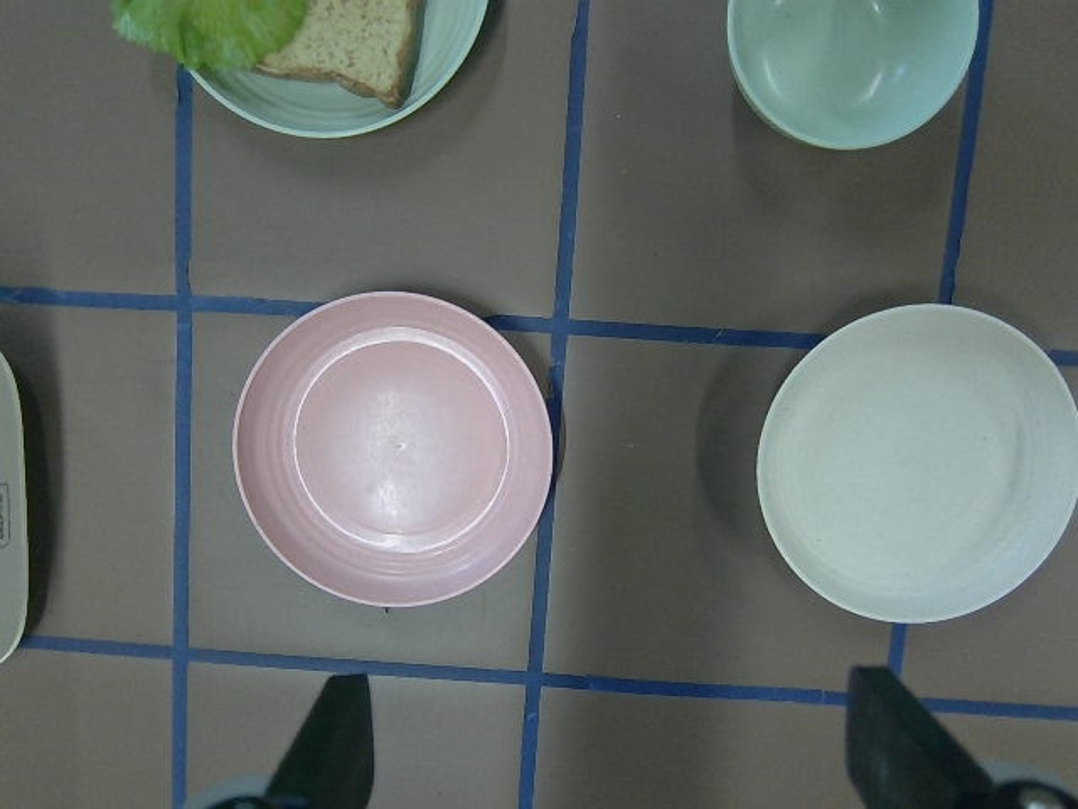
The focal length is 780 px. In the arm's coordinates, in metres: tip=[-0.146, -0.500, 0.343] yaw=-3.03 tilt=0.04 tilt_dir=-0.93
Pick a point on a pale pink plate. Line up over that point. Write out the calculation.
Pale pink plate: at (400, 449)
Going straight down, the gripper lands at: (576, 449)
Gap right in the image ≈ -0.116 m
Gap up in the image ≈ 0.004 m
Image right, in the arm's axes = (cos(yaw), sin(yaw)) = (cos(-3.03), sin(-3.03)) = (-0.994, -0.111)
Image up, in the arm's axes = (-sin(yaw), cos(yaw)) = (0.111, -0.994)
Move = gap right × image right + gap up × image up = -0.116 × (-0.994, -0.111) + 0.004 × (0.111, -0.994) = (0.116, 0.009) m
Goal = tip + move = (-0.146, -0.500) + (0.116, 0.009) = (-0.030, -0.491) m
Length of the move = √(0.116² + 0.009²) = 0.116 m
Already lined up (within 0.02 m)? 0.116 ≥ 0.02, so no
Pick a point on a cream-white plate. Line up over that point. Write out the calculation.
Cream-white plate: at (920, 464)
Going straight down, the gripper lands at: (576, 449)
Gap right in the image ≈ 0.221 m
Gap up in the image ≈ -0.013 m
Image right, in the arm's axes = (cos(yaw), sin(yaw)) = (cos(-3.03), sin(-3.03)) = (-0.994, -0.111)
Image up, in the arm's axes = (-sin(yaw), cos(yaw)) = (0.111, -0.994)
Move = gap right × image right + gap up × image up = 0.221 × (-0.994, -0.111) + (-0.013) × (0.111, -0.994) = (-0.221, -0.012) m
Goal = tip + move = (-0.146, -0.500) + (-0.221, -0.012) = (-0.367, -0.512) m
Length of the move = √((-0.221)² + (-0.012)²) = 0.221 m
Already lined up (within 0.02 m)? 0.221 ≥ 0.02, so no
